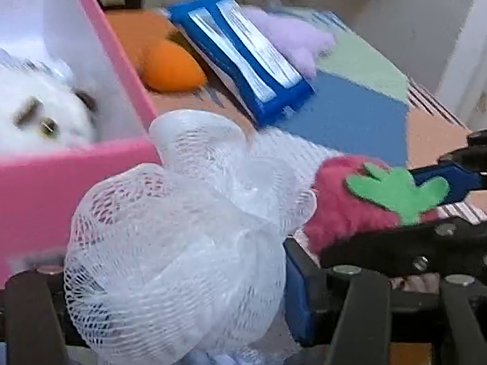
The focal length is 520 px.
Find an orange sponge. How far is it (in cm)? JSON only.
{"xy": [174, 62], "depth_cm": 41.3}
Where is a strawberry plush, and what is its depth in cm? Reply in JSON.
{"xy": [355, 198], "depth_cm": 17.5}
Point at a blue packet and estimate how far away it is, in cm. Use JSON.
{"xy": [244, 52], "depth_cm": 43.0}
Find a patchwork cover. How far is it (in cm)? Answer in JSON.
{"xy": [362, 122], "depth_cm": 44.0}
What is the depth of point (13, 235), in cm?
19.8
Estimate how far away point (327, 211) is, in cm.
17.9
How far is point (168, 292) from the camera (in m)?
0.105
